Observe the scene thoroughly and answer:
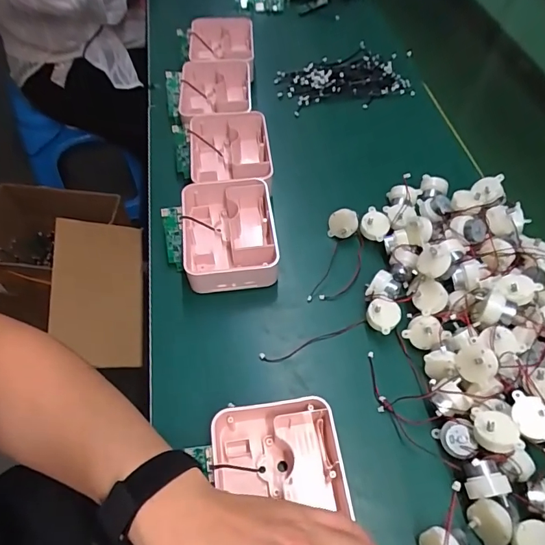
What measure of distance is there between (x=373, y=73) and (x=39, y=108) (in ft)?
2.71

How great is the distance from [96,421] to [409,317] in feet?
0.98

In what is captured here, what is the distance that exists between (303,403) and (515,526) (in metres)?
0.18

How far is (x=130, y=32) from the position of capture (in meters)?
0.97

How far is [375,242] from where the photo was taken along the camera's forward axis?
49.4 cm

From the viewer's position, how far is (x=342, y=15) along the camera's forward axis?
32.66 inches

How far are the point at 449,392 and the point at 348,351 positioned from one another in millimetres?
100

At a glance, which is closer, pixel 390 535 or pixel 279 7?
pixel 390 535

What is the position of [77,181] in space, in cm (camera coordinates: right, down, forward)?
(-56.4, -26.4, 124.7)

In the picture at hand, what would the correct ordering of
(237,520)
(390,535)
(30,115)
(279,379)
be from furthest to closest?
(30,115)
(279,379)
(390,535)
(237,520)

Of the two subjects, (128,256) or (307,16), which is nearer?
(307,16)

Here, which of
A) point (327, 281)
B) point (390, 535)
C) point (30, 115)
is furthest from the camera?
point (30, 115)

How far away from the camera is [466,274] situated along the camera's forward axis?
42.4cm

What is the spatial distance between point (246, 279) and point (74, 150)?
3.082ft

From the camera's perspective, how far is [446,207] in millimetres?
496

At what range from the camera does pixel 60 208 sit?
1094 millimetres

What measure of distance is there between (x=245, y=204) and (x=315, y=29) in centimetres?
52.6

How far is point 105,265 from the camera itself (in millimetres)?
939

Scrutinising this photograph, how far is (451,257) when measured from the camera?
426mm

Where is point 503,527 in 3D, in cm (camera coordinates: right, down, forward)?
(17.2, 19.0, 32.0)

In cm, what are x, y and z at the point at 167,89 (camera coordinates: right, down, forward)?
(-15.3, -26.7, 62.6)

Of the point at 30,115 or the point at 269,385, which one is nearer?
the point at 269,385

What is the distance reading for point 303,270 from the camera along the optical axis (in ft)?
1.60
